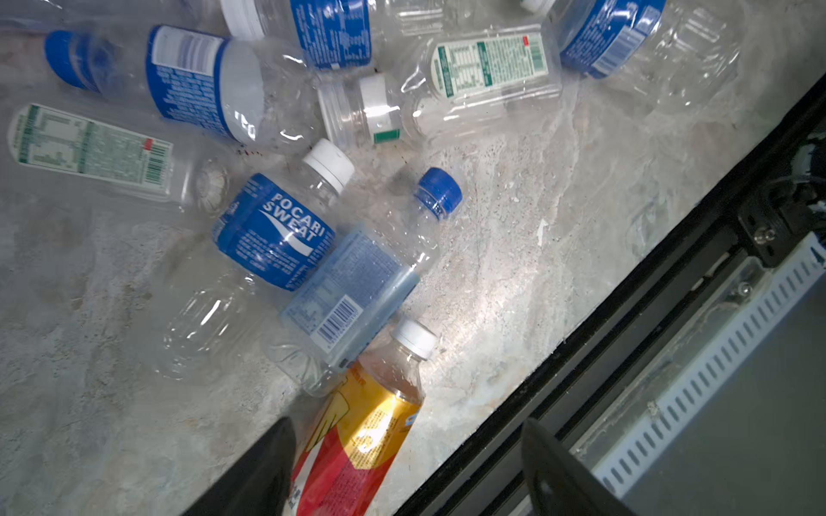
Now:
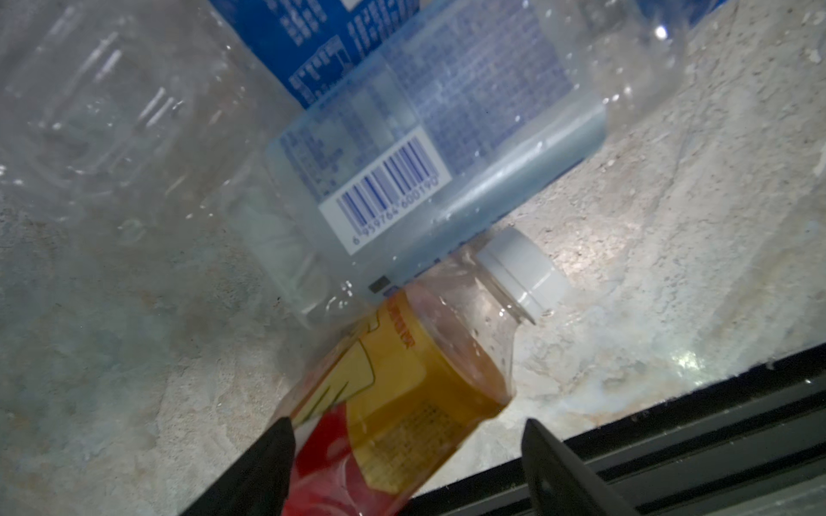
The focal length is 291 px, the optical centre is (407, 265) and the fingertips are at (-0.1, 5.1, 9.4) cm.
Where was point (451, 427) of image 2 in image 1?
[392, 421]
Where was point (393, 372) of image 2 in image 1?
[358, 400]
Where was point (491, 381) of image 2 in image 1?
[410, 392]
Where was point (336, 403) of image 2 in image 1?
[331, 428]
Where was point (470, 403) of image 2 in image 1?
[399, 404]
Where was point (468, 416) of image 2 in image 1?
[400, 412]
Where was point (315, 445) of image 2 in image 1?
[323, 454]
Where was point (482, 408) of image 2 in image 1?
[408, 407]
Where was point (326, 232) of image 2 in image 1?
[314, 347]
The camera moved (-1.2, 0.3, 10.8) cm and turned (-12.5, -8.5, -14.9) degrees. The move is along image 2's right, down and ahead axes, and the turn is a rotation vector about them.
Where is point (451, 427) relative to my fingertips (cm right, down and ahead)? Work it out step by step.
Same point in image 1: (392, 421)
Lens distortion: small
Corrected for the turn = (392, 421) rotated by (12.5, 8.5, 14.9) degrees = (406, 344)
Parallax in y = 344 − 427 = -83 px
Pixels from centre = 344 − 265 = 79 px
Depth = (focal length × move down − pixels from centre × move ahead) ÷ parallax = (291 × 0.3 − 79 × 10.8) ÷ (-83) = (87.3 − 853.2) ÷ (-83) = -765.9 ÷ (-83) = 9.2 cm
Right of the camera ≈ 1.4 cm
Down from the camera ≈ 4.8 cm
Offset = (right, down, depth) − fingertips = (1.4, 4.8, 9.2) − (-0.1, 5.1, 9.4) = (1.5, -0.3, -0.2) cm
Between the fingers? yes
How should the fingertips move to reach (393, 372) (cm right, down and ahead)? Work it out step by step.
Same point in image 1: (358, 400)
Lens distortion: small, but non-square pixels can throw off triangulation
Depth by eye ≈ 8.7 cm
Right of the camera ≈ -0.4 cm
Down from the camera ≈ 3.0 cm
Offset = (right, down, depth) − fingertips = (-0.4, 3.0, 8.7) − (-0.1, 5.1, 9.4) = (-0.3, -2.1, -0.7) cm
Between the fingers? no
